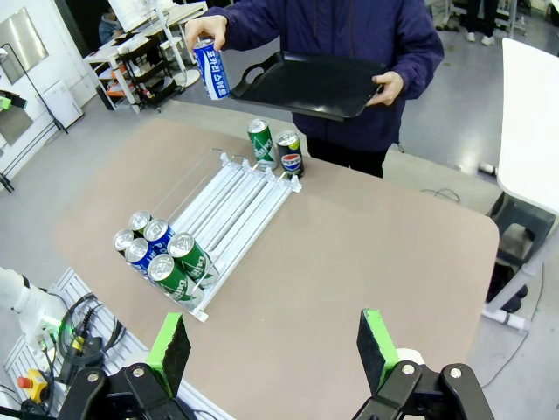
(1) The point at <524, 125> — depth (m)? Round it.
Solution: The depth is 0.75 meters.
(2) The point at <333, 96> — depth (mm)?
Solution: I'd estimate 640 millimeters.
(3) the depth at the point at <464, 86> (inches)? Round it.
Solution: 91 inches.
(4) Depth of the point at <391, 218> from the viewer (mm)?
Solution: About 652 millimeters.
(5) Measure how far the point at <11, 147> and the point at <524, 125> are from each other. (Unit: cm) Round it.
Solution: That's roughly 468 centimeters.
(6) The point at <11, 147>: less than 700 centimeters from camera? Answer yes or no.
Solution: yes
